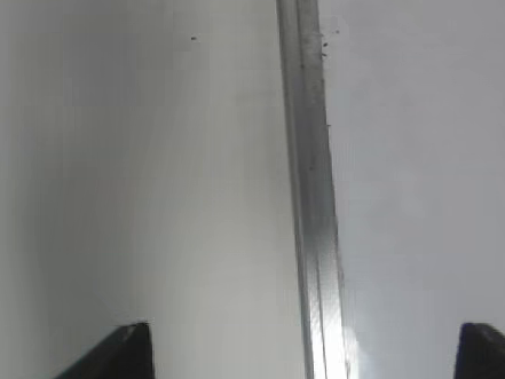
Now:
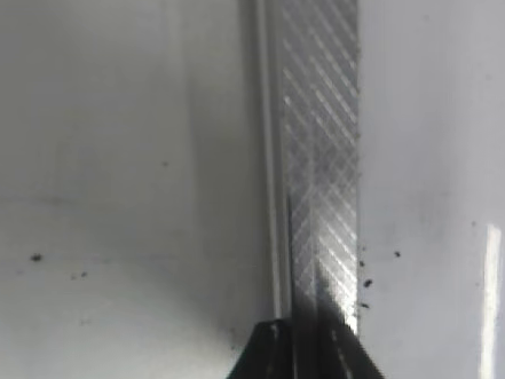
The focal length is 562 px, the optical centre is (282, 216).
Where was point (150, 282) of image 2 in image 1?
[218, 51]
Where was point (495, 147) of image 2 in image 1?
out of view
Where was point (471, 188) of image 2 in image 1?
[362, 13]
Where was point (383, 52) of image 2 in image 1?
out of view
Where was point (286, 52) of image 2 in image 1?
out of view
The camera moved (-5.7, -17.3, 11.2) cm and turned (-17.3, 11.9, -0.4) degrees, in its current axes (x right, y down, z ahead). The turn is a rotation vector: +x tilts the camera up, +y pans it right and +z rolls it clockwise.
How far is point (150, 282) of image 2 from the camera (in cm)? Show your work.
Same point in image 1: (218, 51)
Lens distortion: small
Corrected for the turn = (218, 51) rotated by (17.3, -11.9, 0.4) degrees = (76, -175)
Parallax in y = -175 − 282 = -457 px
Pixels from centre = -175 − 216 = -391 px
Depth = (focal length × move down − pixels from centre × move ahead) ÷ parallax = (562 × (-17.3) − (-391) × 11.2) ÷ (-457) = (-9722.6 − (-4379.2)) ÷ (-457) = -5343.4 ÷ (-457) = 11.7 cm
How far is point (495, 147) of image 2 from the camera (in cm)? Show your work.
Same point in image 1: out of view, so can't triangulate
Estimated depth ≈ 12.6 cm
